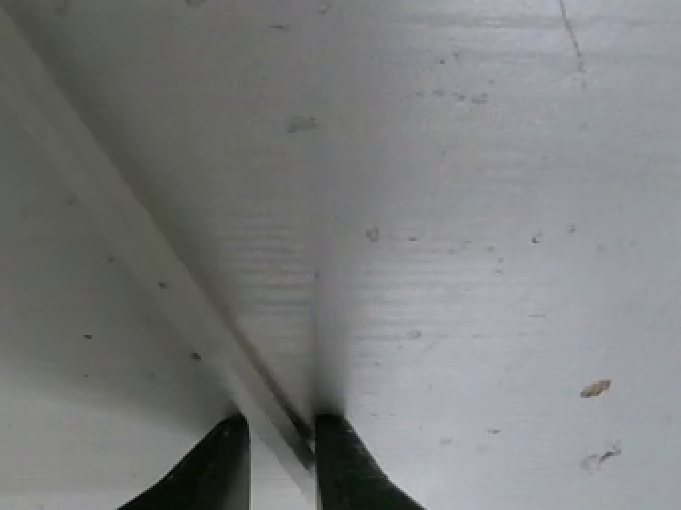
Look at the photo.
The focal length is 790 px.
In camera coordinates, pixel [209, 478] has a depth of 10.3 centimetres.
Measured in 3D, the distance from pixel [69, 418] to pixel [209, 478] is 4.2 centimetres.
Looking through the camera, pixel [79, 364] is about 12.1 centimetres away.
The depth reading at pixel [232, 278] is 10.8 centimetres.
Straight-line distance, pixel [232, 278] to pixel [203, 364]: 2.2 centimetres.
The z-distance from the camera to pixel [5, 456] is 14.2 centimetres.
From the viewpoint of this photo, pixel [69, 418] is 13.3 centimetres away.
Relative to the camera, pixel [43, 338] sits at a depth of 11.6 centimetres.
